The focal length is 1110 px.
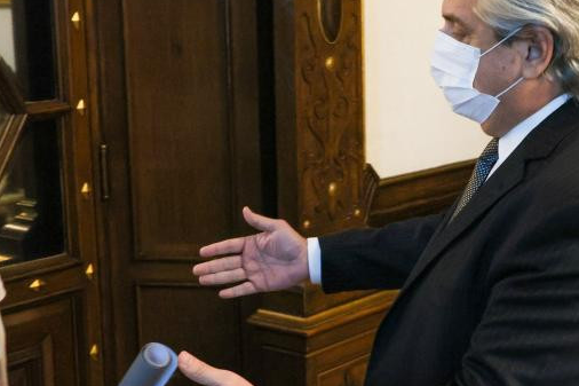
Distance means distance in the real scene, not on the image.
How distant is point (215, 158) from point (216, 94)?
0.17 meters

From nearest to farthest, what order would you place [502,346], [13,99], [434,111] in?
1. [502,346]
2. [13,99]
3. [434,111]

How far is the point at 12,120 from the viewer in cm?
264

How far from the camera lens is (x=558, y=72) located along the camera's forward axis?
1.66 m

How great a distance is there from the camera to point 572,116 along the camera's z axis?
166 centimetres

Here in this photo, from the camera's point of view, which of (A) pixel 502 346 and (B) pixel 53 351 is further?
(B) pixel 53 351

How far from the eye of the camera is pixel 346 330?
9.59 feet

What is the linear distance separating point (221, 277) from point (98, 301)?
2.68ft

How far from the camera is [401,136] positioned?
10.7ft

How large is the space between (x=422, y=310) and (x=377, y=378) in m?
0.14

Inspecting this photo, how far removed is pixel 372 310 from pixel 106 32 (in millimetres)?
1015

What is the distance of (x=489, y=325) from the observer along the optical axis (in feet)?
5.00

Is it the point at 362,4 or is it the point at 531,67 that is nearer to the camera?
the point at 531,67

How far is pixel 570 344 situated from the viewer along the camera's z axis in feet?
4.86

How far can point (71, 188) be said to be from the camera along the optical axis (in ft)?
9.17

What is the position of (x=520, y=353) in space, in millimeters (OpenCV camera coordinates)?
(302, 211, 1488)

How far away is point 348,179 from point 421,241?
0.81m

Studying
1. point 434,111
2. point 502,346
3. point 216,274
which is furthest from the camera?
point 434,111

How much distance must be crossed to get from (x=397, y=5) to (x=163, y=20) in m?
0.71

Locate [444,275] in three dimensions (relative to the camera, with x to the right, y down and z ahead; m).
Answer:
(0.23, 0.12, 1.65)

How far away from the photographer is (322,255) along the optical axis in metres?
2.18

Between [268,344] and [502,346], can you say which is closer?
[502,346]

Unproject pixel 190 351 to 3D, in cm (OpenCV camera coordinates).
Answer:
(-27, 43, 299)
